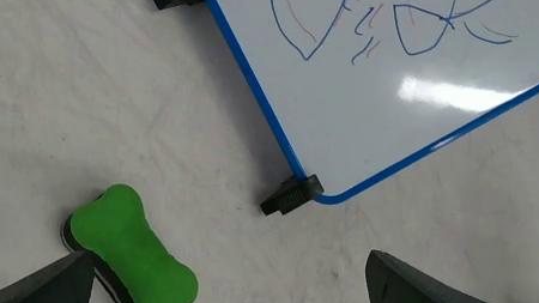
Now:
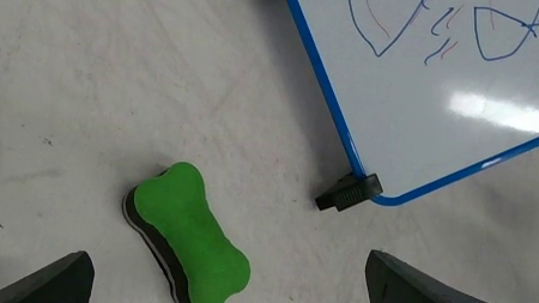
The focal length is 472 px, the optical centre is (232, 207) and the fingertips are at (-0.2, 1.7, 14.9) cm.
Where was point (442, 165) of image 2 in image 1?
[380, 159]
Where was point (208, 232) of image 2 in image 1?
[151, 251]
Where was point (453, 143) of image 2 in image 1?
[388, 136]
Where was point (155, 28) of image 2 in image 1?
[80, 52]
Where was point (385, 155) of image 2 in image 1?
[322, 155]
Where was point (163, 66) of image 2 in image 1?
[92, 89]
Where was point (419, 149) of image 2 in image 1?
[355, 146]
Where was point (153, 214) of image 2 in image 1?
[92, 240]
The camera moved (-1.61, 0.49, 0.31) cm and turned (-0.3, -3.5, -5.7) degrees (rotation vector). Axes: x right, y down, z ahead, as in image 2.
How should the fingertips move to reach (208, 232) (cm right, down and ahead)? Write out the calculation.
Match in image 1: (151, 251)
Lens distortion: small
With the camera's turn undone = (151, 251) rotated by (0.3, 3.5, 5.7) degrees = (177, 241)
Parallax in x = 177 - 208 = -31 px
Pixels from centre = 177 - 232 = -55 px
Depth = (focal length · move right - pixels from centre · move ahead) / parallax = (472 · (-1.61) - (-55) · 0.31) / (-31) = (-759.92 - (-17.05)) / (-31) = -742.87 / (-31) = 24.0 cm
Right of the camera = (x - centre x) · depth / focal length = (208 - 232) · 24.0 / 472 = -1.2 cm
Down from the camera = (y - centre y) · depth / focal length = (232 - 207) · 24.0 / 472 = 1.3 cm
Offset = (right, down, depth) - fingertips = (-1.2, 1.3, 24.0) - (-0.2, 1.7, 14.9) = (-1.0, -0.4, 9.1) cm
If I closed now, would that point be between the fingertips? no
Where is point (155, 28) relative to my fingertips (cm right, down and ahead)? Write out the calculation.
Match in image 1: (80, 52)
Lens distortion: small
With the camera's turn undone = (80, 52) rotated by (0.3, 3.5, 5.7) degrees = (127, 39)
Parallax in x = 127 - 155 = -28 px
Pixels from centre = 127 - 232 = -105 px
Depth = (focal length · move right - pixels from centre · move ahead) / parallax = (472 · (-1.61) - (-105) · 0.31) / (-28) = (-759.92 - (-32.55)) / (-28) = -727.37 / (-28) = 26.0 cm
Right of the camera ≈ -4.3 cm
Down from the camera ≈ -10.0 cm
Offset = (right, down, depth) - fingertips = (-4.3, -10.0, 26.0) - (-0.2, 1.7, 14.9) = (-4.1, -11.7, 11.1) cm
If I closed now, would that point be between the fingertips? no
